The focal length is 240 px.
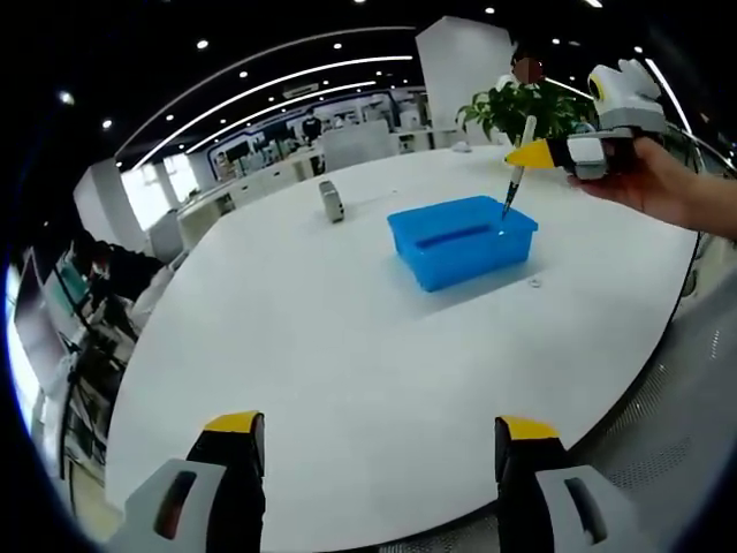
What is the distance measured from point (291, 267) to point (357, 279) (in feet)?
0.435

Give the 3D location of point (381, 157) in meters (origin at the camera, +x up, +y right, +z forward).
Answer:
(0.908, 0.006, 1.393)

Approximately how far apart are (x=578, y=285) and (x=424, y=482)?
0.277 metres

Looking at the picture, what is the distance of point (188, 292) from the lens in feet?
1.392

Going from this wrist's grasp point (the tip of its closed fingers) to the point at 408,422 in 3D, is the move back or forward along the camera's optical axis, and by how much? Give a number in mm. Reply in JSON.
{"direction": "forward", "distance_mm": 55}

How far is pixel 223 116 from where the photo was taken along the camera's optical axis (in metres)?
3.079

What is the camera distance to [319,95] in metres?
3.422

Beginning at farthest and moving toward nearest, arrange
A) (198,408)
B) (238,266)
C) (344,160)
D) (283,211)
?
(344,160) → (283,211) → (238,266) → (198,408)

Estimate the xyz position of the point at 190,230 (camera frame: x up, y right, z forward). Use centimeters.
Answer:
(81.5, -234.4, 223.6)

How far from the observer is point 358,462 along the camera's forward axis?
0.496 ft

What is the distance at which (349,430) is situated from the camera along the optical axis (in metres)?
0.173

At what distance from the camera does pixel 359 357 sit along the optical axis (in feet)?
0.739

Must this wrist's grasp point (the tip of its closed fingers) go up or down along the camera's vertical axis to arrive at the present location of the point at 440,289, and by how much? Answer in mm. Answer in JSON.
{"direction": "up", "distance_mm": 67}

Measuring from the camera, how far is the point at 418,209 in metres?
0.320

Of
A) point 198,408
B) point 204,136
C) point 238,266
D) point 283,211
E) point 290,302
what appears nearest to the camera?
point 198,408

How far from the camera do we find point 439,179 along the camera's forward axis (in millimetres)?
598

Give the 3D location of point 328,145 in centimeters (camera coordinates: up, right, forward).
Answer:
(96.0, -33.1, 130.2)

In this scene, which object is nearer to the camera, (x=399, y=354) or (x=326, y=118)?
(x=399, y=354)

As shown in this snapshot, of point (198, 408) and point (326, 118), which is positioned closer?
point (198, 408)

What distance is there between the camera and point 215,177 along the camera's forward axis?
12.245ft

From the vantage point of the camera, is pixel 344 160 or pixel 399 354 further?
pixel 344 160

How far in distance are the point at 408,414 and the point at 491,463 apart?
0.253 feet

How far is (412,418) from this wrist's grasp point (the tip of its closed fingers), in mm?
70

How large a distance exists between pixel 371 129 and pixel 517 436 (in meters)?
1.659

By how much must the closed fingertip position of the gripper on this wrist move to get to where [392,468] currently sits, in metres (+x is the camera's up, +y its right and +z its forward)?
(-0.065, 0.005, 0.029)

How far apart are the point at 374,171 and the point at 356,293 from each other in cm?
67.1

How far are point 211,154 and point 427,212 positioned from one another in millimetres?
5480
